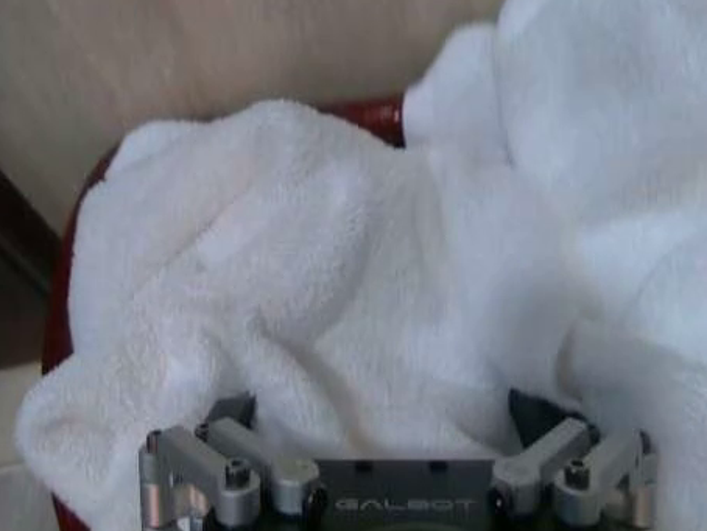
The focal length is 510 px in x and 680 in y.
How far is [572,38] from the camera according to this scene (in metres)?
0.220

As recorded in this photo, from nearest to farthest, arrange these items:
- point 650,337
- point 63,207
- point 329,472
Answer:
point 329,472
point 650,337
point 63,207

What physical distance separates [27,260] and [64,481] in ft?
0.715

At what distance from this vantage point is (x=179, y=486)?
154 millimetres

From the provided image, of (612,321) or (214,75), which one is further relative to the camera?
(214,75)

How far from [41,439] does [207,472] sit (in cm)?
12.4

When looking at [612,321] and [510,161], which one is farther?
[510,161]

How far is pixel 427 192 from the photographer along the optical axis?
21.8cm

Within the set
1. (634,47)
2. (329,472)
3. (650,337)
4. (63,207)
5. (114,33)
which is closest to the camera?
(329,472)

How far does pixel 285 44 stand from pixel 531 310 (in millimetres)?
173

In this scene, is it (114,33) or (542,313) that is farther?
(114,33)

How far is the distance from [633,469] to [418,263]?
9.5cm

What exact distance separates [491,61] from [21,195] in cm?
32.7

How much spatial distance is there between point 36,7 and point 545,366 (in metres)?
0.281

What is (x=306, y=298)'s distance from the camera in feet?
0.659

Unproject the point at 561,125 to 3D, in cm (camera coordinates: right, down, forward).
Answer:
(9.1, -4.6, 21.3)

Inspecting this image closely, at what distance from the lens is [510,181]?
0.702 feet

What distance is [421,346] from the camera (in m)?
0.202

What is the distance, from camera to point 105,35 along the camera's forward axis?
27.1 centimetres

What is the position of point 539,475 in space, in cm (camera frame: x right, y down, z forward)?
(4.9, 4.1, 13.1)

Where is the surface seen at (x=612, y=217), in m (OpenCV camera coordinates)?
(0.100, -0.014, 0.189)

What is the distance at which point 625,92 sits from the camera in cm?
20.5

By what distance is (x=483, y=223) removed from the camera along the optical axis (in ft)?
0.677
